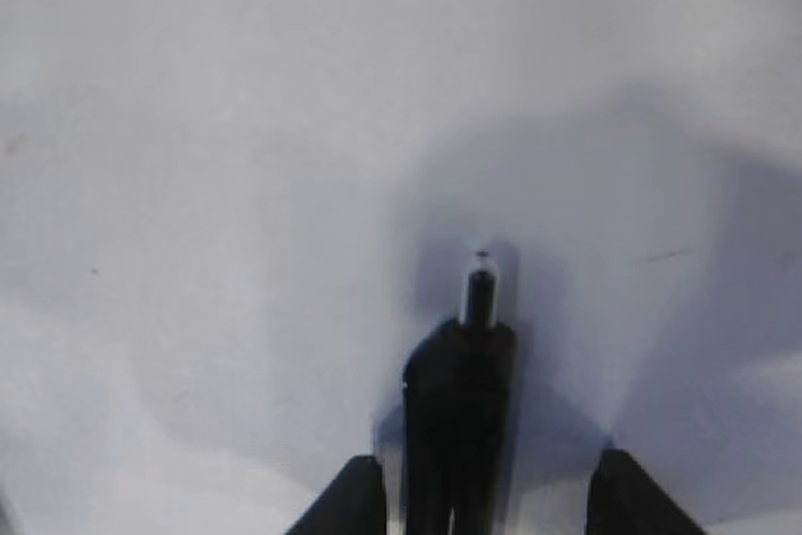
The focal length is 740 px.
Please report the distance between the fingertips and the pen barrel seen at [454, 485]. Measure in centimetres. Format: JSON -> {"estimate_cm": 1.3}
